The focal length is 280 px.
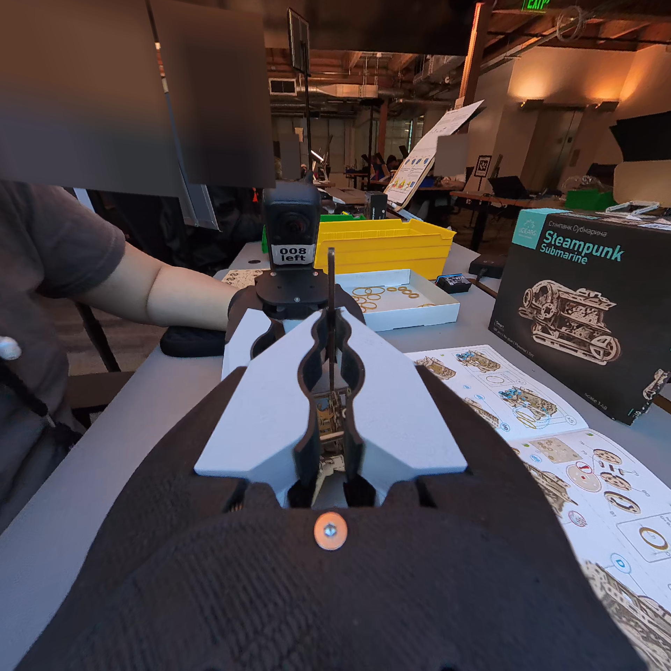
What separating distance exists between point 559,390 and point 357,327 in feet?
1.052

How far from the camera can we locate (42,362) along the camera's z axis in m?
0.274

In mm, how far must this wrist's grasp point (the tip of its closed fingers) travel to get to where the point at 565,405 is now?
283

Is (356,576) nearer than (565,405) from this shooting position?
Yes

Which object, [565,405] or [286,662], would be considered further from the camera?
[565,405]

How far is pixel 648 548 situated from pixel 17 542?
16.52 inches

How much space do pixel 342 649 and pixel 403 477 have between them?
0.031 meters

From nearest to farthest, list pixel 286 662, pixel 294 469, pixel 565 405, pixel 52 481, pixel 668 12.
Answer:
1. pixel 286 662
2. pixel 294 469
3. pixel 52 481
4. pixel 565 405
5. pixel 668 12

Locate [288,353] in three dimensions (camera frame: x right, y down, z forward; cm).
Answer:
(-1.7, 0.7, 10.1)

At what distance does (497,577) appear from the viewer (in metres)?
0.045

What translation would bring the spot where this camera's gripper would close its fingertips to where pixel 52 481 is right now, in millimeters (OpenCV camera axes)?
(-229, 132, 76)

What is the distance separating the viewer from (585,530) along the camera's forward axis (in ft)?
0.626

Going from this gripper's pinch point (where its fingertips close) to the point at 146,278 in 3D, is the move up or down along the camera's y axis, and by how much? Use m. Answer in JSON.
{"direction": "up", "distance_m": 0.067}

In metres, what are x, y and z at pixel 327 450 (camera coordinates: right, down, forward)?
(-0.006, 0.081, 0.198)

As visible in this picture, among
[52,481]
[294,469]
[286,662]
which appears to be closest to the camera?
[286,662]

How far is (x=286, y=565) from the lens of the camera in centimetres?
4.6

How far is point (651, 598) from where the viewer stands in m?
0.162

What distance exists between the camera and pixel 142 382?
0.339 metres

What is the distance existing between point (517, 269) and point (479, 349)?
4.46 inches

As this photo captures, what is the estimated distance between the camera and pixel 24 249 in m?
0.278

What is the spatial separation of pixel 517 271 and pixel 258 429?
40.2 centimetres

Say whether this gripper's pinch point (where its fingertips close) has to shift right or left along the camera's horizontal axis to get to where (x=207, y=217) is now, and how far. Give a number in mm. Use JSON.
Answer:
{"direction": "left", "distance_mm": 334}

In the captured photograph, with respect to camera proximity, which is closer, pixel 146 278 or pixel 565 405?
pixel 565 405

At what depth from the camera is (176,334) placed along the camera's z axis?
1.301 ft

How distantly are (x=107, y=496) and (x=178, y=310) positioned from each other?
0.803ft

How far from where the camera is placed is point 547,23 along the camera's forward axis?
4.283m

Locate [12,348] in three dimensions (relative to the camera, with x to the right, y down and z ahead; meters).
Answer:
(-0.253, 0.011, 0.221)
